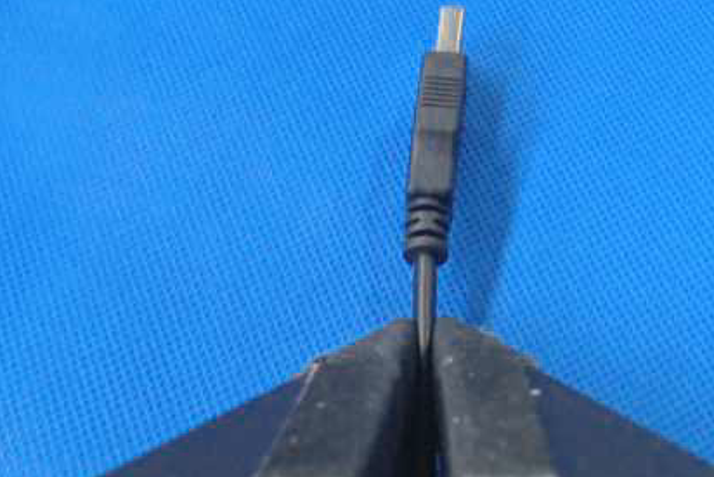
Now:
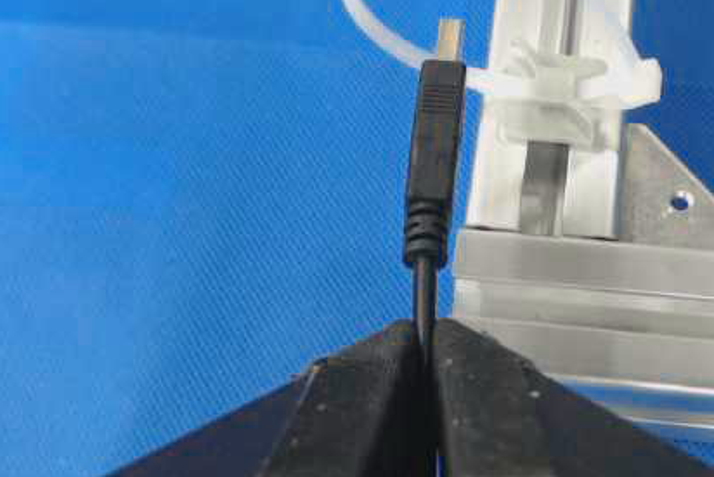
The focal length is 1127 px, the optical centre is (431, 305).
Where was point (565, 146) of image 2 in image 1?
out of view
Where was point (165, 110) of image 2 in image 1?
out of view
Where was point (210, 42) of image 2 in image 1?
out of view
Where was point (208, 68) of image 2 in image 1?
out of view
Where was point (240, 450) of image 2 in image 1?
on the gripper
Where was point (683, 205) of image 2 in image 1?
out of view
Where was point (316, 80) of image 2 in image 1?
out of view
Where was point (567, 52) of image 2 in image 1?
out of view
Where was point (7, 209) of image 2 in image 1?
out of view
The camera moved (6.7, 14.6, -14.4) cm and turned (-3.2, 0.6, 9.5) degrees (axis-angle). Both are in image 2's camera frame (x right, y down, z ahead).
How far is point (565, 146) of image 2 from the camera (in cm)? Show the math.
Same point in image 1: out of view, so can't triangulate
Depth by eye: about 22.5 cm
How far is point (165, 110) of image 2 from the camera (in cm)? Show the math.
Same point in image 1: out of view, so can't triangulate
Depth by eye: about 26.9 cm
